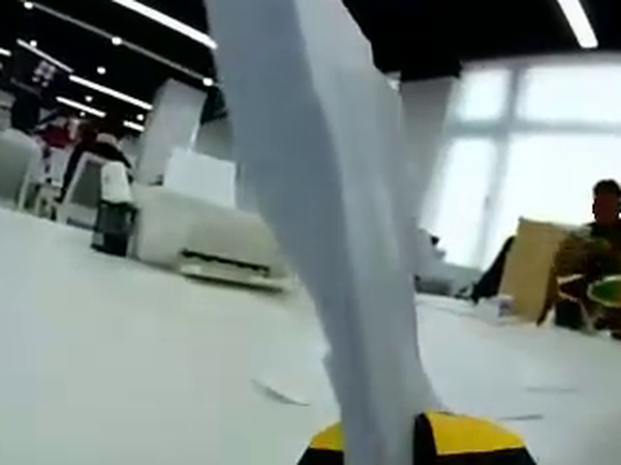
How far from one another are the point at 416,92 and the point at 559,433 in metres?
3.627

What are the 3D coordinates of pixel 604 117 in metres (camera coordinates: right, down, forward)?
(1.975, -0.809, 2.127)

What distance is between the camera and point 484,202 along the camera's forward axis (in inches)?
108.02

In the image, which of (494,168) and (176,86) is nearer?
(494,168)

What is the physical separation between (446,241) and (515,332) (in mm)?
2001

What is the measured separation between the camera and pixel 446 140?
3.128 meters

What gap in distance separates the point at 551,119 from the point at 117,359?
9.870 feet

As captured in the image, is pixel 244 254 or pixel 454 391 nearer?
pixel 454 391

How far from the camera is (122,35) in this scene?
4.311 meters

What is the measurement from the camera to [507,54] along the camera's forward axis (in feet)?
9.330

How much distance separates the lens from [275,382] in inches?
13.79

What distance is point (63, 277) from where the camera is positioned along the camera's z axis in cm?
47.0

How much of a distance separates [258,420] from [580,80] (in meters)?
3.108

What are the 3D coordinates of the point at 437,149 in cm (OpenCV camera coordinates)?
(104.2, -69.6, 318.0)

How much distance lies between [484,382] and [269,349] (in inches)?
11.02

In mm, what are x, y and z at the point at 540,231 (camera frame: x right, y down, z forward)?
(1013, -1, 1577)

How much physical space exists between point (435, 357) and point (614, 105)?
103.39 inches

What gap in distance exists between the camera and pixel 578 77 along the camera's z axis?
232.2cm

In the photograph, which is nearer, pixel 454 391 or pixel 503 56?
pixel 454 391

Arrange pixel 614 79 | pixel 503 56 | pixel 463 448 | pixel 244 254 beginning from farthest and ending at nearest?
1. pixel 503 56
2. pixel 614 79
3. pixel 244 254
4. pixel 463 448

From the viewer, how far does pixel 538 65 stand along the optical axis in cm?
260.9

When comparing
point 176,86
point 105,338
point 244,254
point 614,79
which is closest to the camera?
point 105,338

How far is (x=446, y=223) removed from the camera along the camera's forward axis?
2.954m
